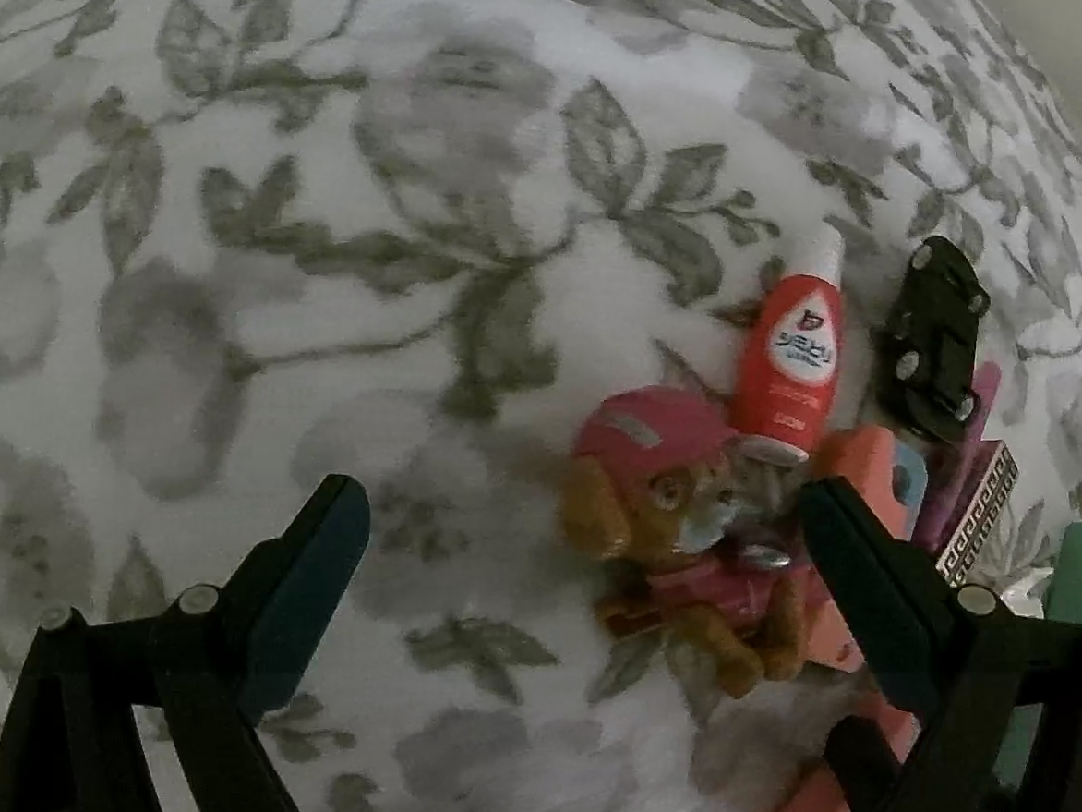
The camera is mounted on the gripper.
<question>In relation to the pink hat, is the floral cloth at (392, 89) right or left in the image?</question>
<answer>left</answer>
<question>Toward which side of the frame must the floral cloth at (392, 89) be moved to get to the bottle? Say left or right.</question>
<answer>right</answer>
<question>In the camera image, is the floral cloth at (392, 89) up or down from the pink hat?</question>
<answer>up</answer>
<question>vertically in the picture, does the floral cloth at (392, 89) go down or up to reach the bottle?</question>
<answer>down</answer>
